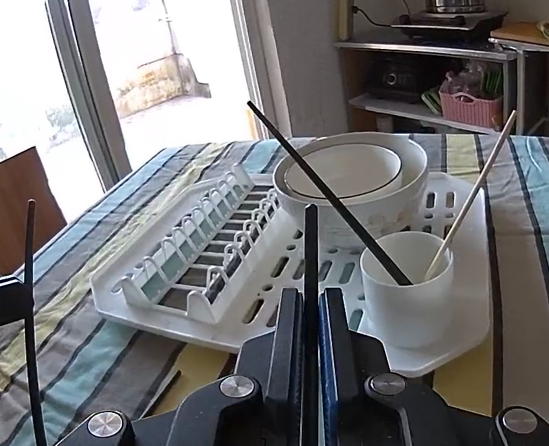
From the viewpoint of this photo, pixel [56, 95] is 1.181 meters away.
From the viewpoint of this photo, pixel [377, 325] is 0.304 meters away.
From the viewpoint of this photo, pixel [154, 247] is 0.492 meters away.
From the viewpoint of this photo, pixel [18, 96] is 1.100 meters away.
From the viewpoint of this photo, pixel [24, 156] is 1.078 meters away.
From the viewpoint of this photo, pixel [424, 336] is 0.287 meters away.
